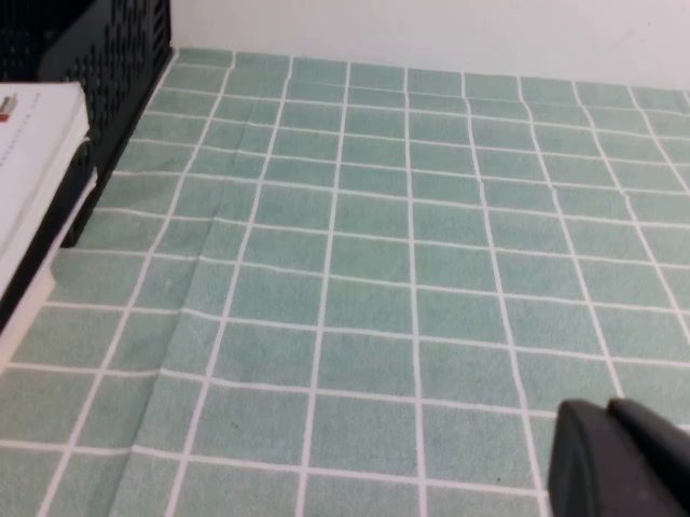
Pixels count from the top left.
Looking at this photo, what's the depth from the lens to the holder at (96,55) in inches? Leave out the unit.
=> 14.2
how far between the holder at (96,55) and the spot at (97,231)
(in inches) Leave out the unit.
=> 3.8
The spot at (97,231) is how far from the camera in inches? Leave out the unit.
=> 14.2
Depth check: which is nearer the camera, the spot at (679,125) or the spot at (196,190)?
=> spot at (196,190)
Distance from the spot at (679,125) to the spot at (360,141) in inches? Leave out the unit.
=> 10.2
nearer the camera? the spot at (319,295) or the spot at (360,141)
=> spot at (319,295)
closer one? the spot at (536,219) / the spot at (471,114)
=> spot at (536,219)
